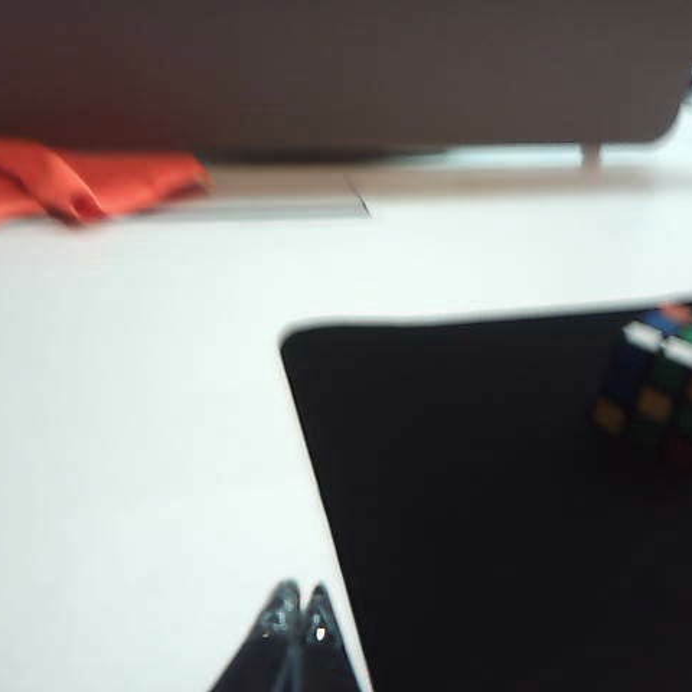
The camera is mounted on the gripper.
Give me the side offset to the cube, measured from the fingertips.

158 millimeters to the right.

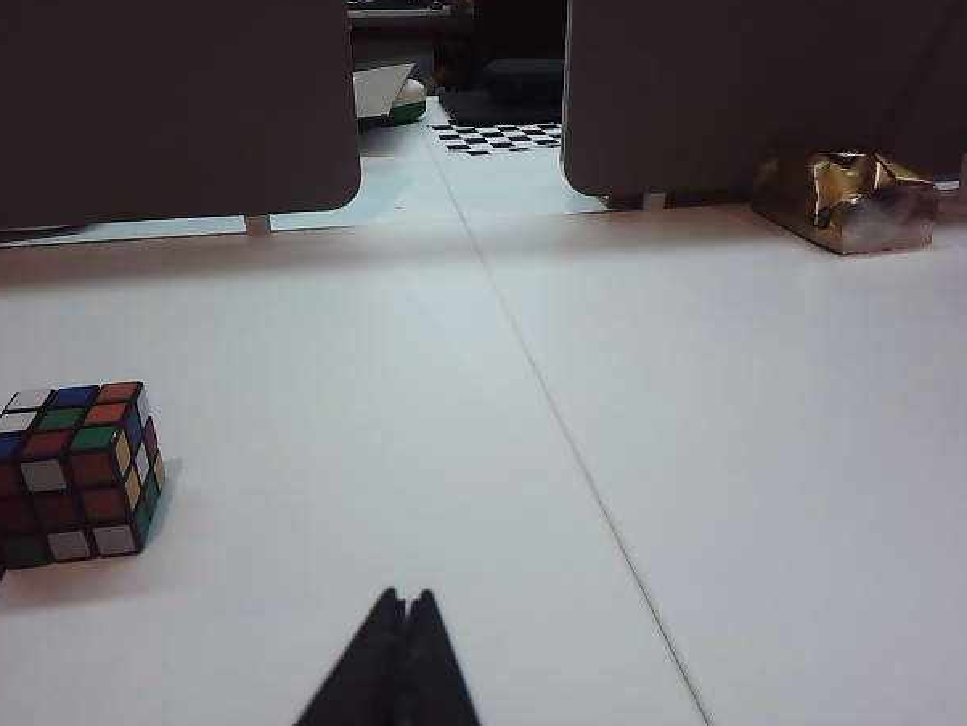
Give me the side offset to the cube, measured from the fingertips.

164 millimeters to the left.

